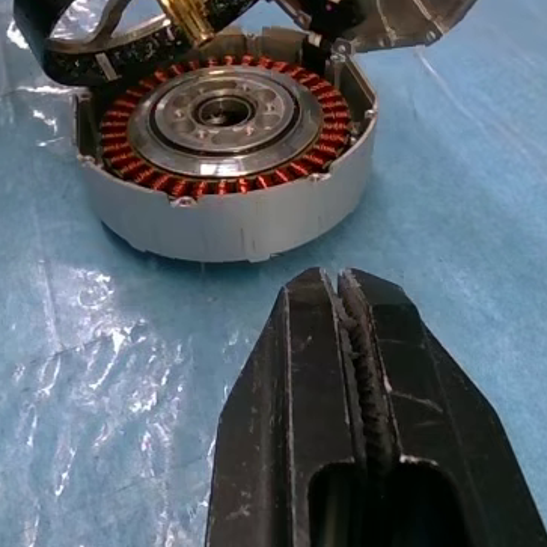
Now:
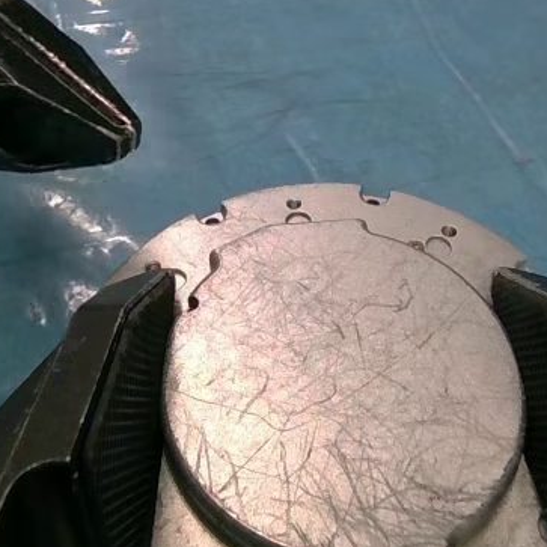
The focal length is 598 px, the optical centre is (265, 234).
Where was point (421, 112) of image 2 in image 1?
hidden
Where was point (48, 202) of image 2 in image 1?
hidden
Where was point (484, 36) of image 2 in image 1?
out of view
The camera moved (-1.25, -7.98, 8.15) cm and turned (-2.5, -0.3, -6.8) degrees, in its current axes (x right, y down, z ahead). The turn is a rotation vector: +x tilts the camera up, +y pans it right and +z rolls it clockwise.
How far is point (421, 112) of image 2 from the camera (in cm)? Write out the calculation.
In image 1: hidden, so can't triangulate
Depth by eye: about 20.2 cm
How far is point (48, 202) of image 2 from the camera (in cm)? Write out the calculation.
In image 1: hidden, so can't triangulate
Depth by eye: about 16.8 cm
